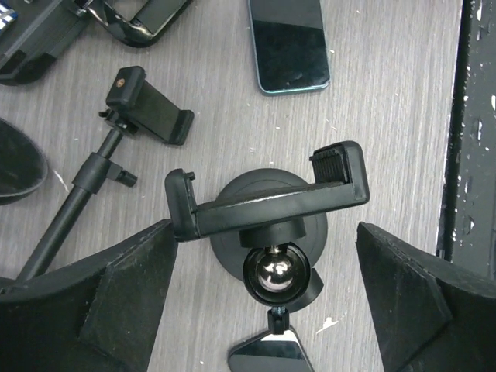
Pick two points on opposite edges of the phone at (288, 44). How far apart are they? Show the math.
True span ≈ 7.0 cm
Edge pixels: (254, 48), (325, 40)
Span in the image = sqrt((325 - 254)^2 + (48 - 40)^2) = 71 px
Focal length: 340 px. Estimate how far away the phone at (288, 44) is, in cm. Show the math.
Depth = focal length * true span / span in the image = 340 * 7.0 / 71 = 33.5 cm
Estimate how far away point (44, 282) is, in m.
0.079
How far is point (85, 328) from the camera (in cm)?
7.7
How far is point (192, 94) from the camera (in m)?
0.329
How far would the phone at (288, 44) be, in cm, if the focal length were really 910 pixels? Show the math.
Depth = focal length * true span / span in the image = 910 * 7.0 / 71 = 89.7 cm
